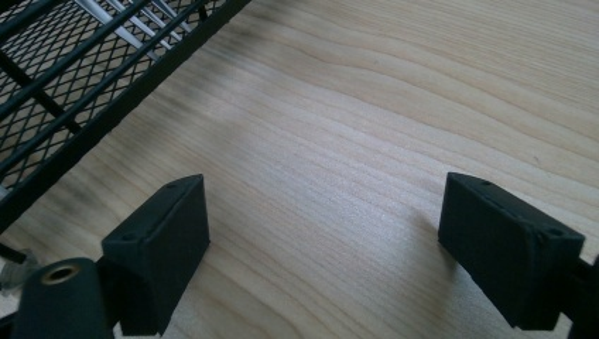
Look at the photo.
In this image, which is closer: the spot at pixel (517, 260) or the spot at pixel (575, 108)?
Options: the spot at pixel (575, 108) | the spot at pixel (517, 260)
the spot at pixel (517, 260)
Camera-to-spot at pixel (242, 259) range?
Options: 4 inches | 8 inches
4 inches
quick q: the spot at pixel (529, 84) farther from cam than the spot at pixel (420, 199)?
Options: No | Yes
Yes
what's the real distance the spot at pixel (404, 160) to the spot at pixel (517, 260)
Options: 3 inches | 6 inches | 1 inch | 12 inches
3 inches
Camera-to-spot at pixel (404, 160) range?
Options: 10 inches | 37 inches | 5 inches | 19 inches
5 inches
